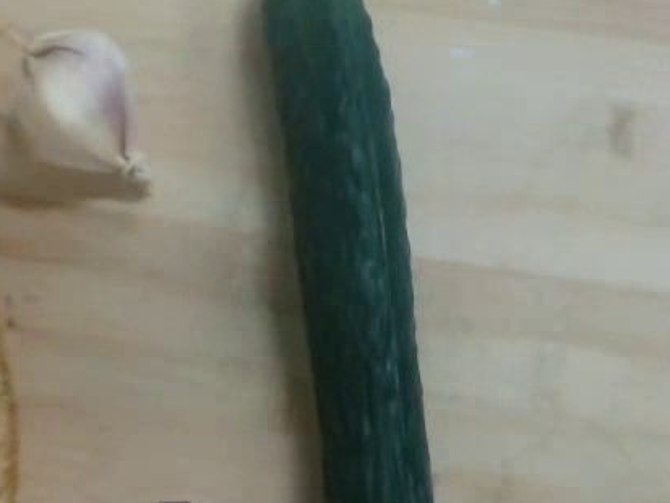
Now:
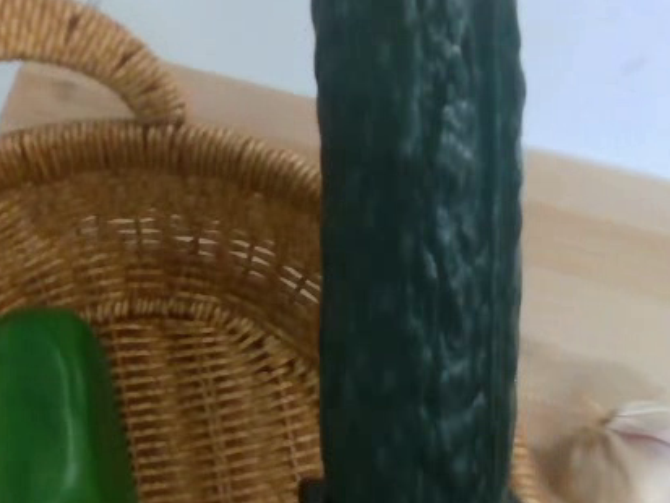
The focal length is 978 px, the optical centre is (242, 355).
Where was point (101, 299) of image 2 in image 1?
out of view
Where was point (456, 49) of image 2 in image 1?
out of view
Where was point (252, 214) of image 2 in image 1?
out of view
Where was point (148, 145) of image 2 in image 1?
out of view
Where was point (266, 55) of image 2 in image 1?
out of view
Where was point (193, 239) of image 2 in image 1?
out of view
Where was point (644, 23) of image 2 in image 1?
out of view
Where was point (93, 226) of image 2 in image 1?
out of view
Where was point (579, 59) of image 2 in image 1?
out of view
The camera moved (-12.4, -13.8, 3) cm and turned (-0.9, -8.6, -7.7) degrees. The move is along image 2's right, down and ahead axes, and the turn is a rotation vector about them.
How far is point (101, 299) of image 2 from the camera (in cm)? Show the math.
In image 1: out of view, so can't triangulate
Depth by eye ≈ 36.9 cm
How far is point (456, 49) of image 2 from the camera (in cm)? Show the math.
In image 1: out of view, so can't triangulate
Depth by eye ≈ 13.2 cm
